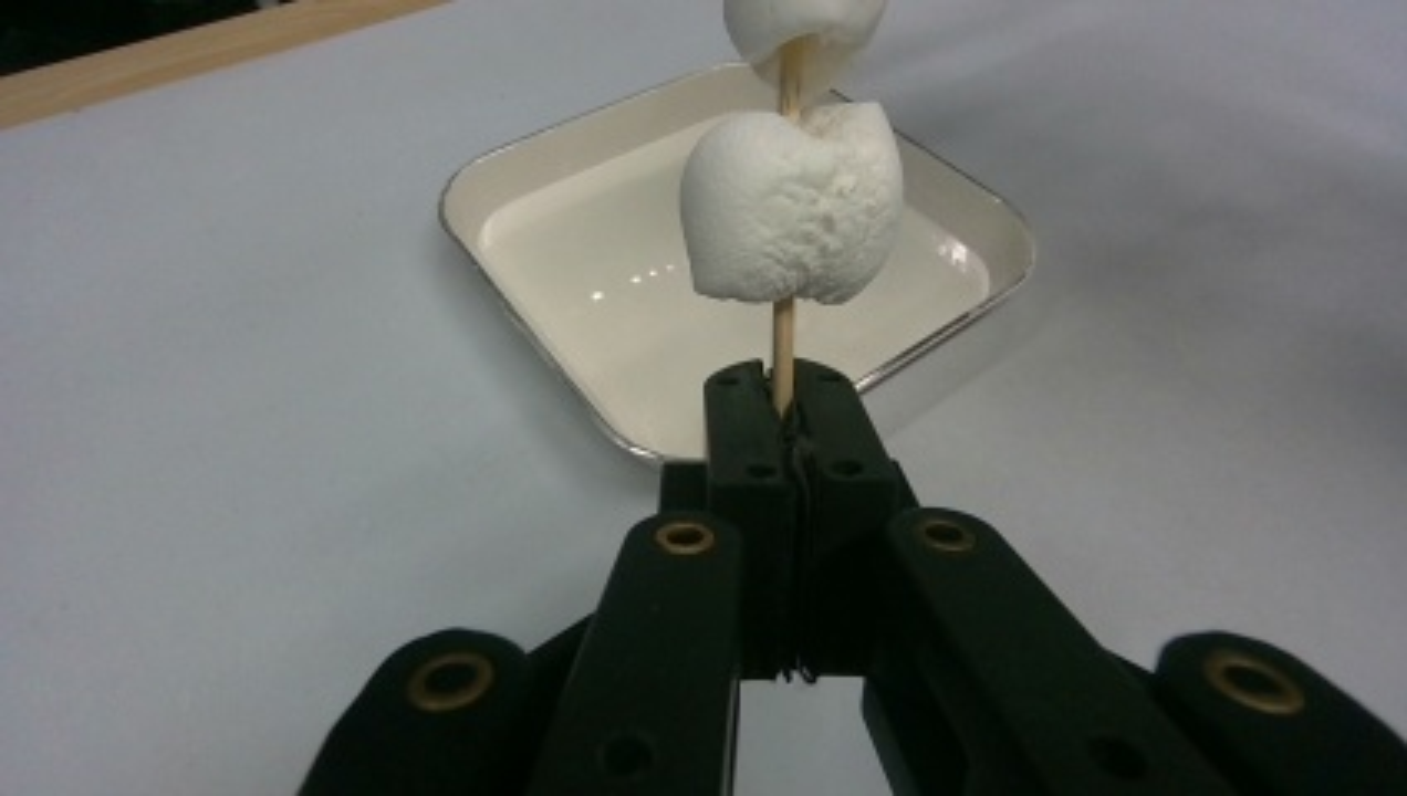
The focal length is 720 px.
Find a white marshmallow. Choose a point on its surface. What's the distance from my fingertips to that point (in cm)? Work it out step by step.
Where the fingertips would meet: at (765, 446), depth: about 11.4 cm
White marshmallow: at (794, 187), depth: about 9.9 cm
Forward = object depth - fingertip depth = 9.9 - 11.4 = -1.5 cm
Right of the fingertips: about 0.3 cm
Down from the fingertips: about -3.6 cm
Straight-line distance = sqrt(forward^2 + right^2 + down^2) = sqrt((-1.5)^2 + 0.3^2 + (-3.6)^2) = 3.9 cm
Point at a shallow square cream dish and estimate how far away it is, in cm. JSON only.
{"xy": [559, 207], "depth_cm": 25.8}
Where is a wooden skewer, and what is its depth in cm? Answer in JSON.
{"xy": [794, 51], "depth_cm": 11.6}
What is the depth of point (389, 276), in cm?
24.1
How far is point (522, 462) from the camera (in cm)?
19.7
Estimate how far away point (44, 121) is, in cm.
29.9
